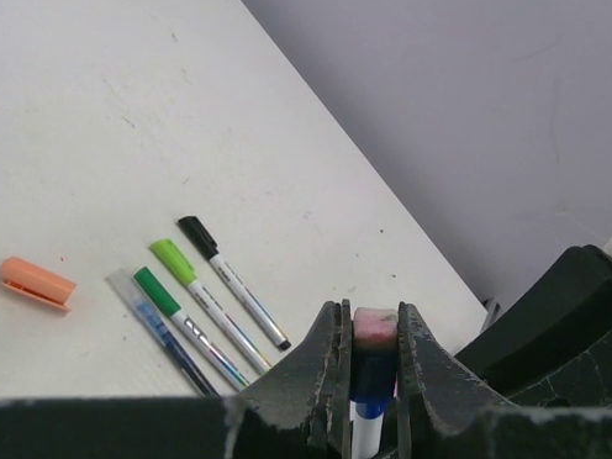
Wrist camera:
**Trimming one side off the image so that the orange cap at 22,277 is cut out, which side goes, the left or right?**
left

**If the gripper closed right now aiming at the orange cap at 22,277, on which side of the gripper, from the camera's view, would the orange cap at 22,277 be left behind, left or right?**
left

